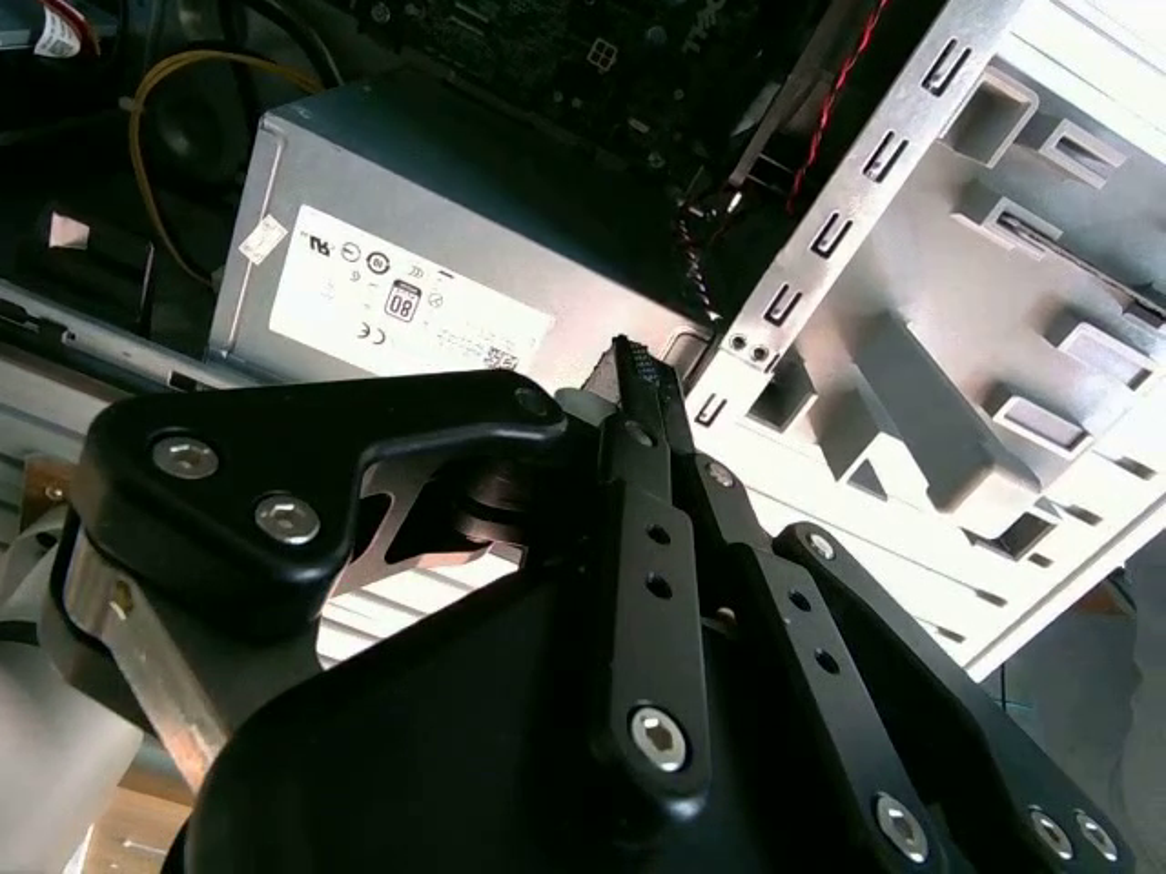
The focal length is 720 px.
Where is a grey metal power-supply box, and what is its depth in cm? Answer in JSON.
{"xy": [419, 235], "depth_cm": 20.4}
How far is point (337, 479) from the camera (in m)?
0.08
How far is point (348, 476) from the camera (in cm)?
8.5
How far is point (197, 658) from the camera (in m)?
0.07
